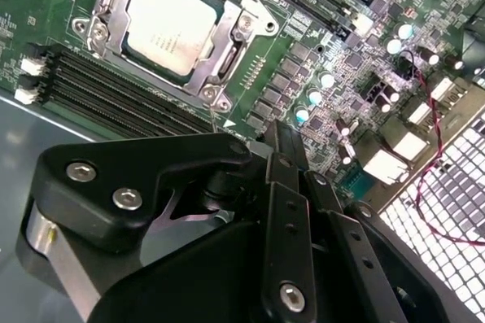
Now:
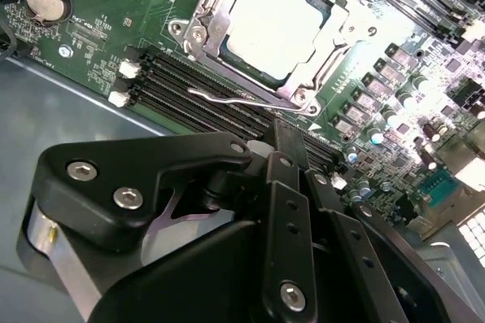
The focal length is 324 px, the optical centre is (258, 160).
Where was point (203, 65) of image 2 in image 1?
[112, 63]
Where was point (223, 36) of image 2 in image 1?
[123, 33]
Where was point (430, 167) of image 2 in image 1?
[345, 162]
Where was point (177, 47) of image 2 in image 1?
[84, 45]
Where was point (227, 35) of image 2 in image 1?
[127, 32]
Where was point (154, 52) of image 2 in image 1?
[57, 50]
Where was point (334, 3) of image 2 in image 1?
[226, 0]
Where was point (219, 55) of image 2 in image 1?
[122, 52]
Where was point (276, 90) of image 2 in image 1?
[182, 87]
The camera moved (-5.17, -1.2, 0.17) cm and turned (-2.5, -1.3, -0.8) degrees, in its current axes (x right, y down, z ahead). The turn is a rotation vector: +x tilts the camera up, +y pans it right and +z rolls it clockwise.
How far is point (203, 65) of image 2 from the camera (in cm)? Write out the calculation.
Same point in image 1: (112, 63)
Lens distortion: small
Corrected for the turn = (112, 63) rotated by (2.5, 1.3, 0.8) degrees = (120, 46)
Shift in x = 120 - 203 = -83 px
Pixels from centre = 120 - 258 = -138 px
Depth = (focal length * move right - pixels from centre * move ahead) / shift = (324 * (-5.17) - (-138) * 0.17) / (-83) = (-1675.08 - (-23.46)) / (-83) = -1651.62 / (-83) = 19.9 cm
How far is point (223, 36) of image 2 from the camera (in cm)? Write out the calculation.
Same point in image 1: (123, 33)
Lens distortion: small
Corrected for the turn = (123, 33) rotated by (2.5, 1.3, 0.8) degrees = (131, 16)
Shift in x = 131 - 223 = -92 px
Pixels from centre = 131 - 258 = -127 px
Depth = (focal length * move right - pixels from centre * move ahead) / shift = (324 * (-5.17) - (-127) * 0.17) / (-92) = (-1675.08 - (-21.59)) / (-92) = -1653.49 / (-92) = 18.0 cm
